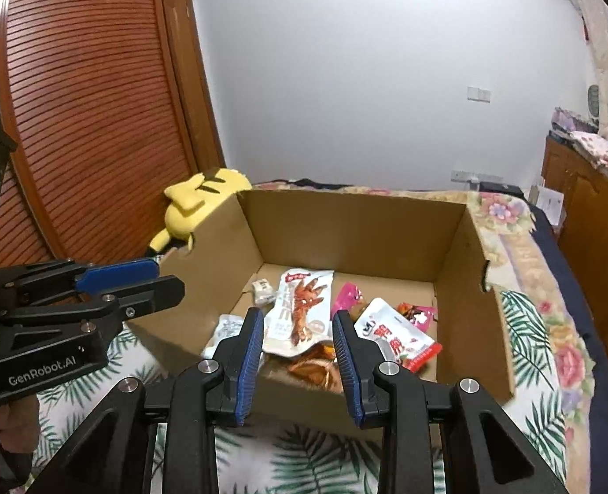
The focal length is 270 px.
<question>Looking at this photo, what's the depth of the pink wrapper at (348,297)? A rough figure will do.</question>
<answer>31 cm.</answer>
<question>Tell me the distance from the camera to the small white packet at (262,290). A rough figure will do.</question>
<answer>33 cm.</answer>
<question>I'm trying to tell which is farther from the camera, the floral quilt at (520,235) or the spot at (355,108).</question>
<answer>The spot at (355,108).</answer>
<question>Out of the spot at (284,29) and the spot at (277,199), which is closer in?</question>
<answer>The spot at (277,199).</answer>
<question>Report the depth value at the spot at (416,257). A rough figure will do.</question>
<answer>33 cm.</answer>
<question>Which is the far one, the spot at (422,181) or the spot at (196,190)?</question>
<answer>The spot at (422,181).</answer>
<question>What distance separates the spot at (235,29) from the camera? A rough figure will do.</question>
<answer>143 cm.</answer>
